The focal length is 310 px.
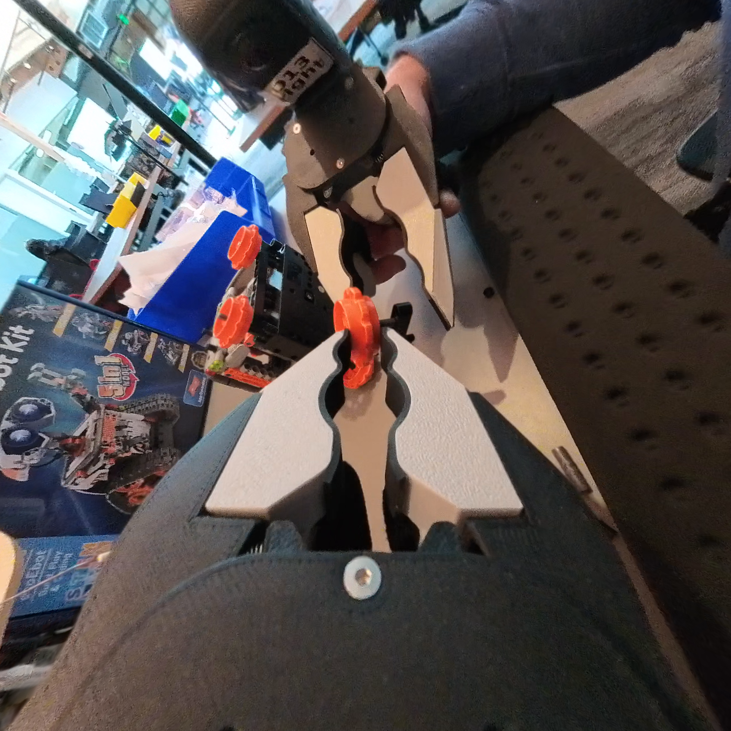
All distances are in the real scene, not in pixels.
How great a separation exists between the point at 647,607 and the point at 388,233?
9.61 inches

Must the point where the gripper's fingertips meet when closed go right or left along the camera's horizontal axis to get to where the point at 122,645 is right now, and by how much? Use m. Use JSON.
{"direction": "left", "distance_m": 0.034}

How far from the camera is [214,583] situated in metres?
0.049

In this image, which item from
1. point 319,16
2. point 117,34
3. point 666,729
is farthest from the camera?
point 117,34

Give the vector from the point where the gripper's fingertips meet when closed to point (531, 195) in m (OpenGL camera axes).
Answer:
(0.123, 0.110, -0.075)

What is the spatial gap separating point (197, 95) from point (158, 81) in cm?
48.9

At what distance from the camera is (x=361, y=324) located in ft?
0.456

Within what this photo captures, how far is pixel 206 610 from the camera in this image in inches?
1.80

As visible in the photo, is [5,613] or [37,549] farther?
[37,549]

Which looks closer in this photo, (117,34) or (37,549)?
(37,549)

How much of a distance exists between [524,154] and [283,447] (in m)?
0.292

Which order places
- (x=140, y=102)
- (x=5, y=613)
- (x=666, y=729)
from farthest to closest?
(x=140, y=102) → (x=5, y=613) → (x=666, y=729)

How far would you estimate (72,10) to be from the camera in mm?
3881

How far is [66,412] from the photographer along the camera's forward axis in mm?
329

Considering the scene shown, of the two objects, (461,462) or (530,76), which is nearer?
(461,462)

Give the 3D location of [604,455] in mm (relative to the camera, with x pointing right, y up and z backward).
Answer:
(118, -45, -152)

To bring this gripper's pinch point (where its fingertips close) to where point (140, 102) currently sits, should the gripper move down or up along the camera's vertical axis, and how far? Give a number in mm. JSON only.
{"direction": "up", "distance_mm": 930}

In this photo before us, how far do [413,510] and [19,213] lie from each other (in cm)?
750.7

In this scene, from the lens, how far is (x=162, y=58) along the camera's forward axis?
13.368 ft

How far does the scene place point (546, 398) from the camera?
0.630 ft

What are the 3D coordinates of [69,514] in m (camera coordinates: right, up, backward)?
(-0.293, -0.148, -0.304)

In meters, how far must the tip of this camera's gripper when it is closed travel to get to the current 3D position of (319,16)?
0.165

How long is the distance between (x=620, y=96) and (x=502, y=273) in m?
1.520

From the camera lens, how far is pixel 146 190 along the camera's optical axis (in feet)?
7.424

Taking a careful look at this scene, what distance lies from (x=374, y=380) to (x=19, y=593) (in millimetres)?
352

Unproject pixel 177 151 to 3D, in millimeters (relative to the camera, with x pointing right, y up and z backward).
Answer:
(-1692, 1929, -2762)

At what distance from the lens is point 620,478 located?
0.145m
